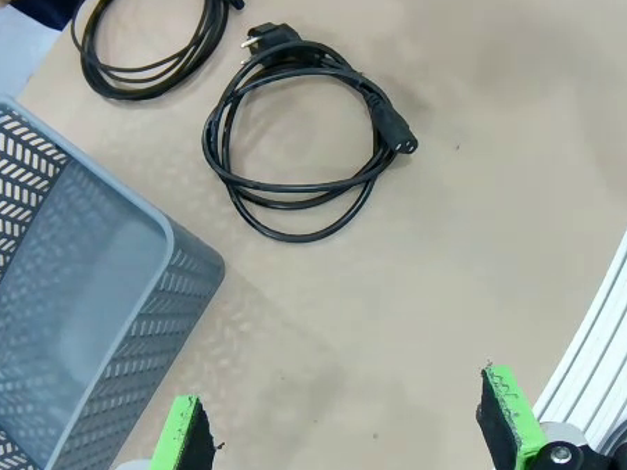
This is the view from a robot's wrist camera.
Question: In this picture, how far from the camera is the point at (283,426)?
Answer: ~38.5 cm

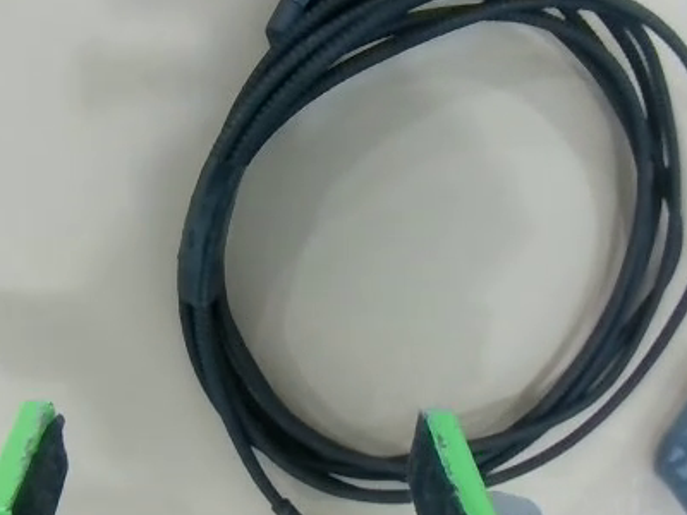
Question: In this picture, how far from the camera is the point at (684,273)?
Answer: ~19.9 cm

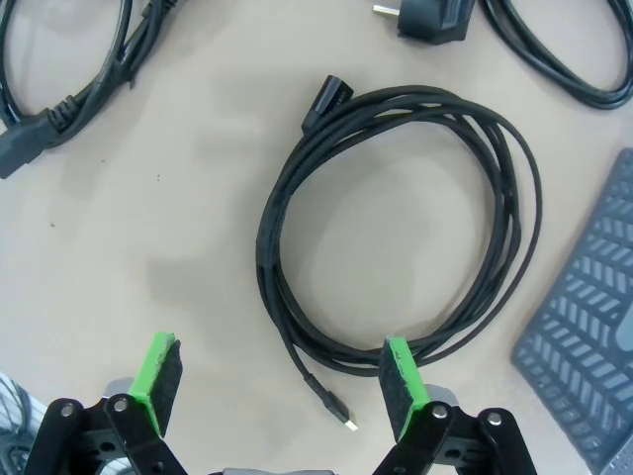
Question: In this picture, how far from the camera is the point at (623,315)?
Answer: ~14.9 cm

